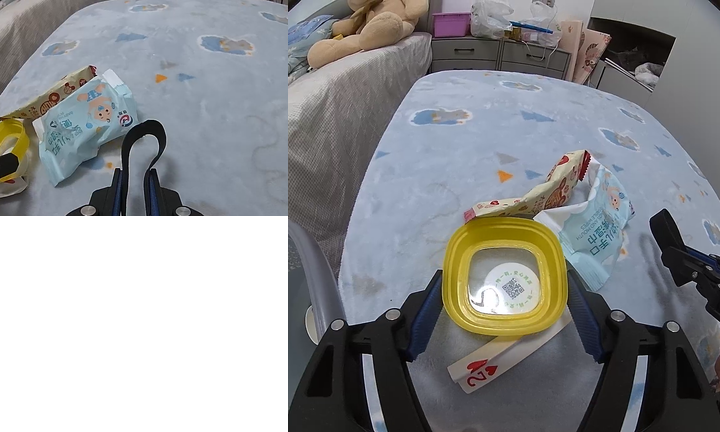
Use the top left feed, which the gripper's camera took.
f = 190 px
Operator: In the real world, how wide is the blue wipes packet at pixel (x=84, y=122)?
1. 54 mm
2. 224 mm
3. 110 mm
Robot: 1
